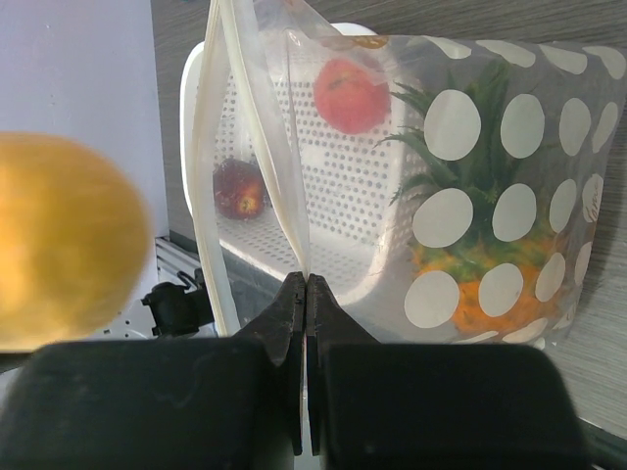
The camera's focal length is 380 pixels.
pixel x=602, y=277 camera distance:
26.8 centimetres
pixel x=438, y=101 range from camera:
16.7 centimetres
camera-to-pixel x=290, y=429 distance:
6.7 centimetres
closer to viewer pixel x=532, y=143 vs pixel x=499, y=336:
pixel x=532, y=143
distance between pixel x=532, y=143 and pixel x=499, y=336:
11.3 centimetres
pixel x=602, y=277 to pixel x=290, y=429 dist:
29.0 centimetres
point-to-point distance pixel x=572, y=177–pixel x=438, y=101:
10.8 centimetres
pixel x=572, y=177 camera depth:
21.7 centimetres
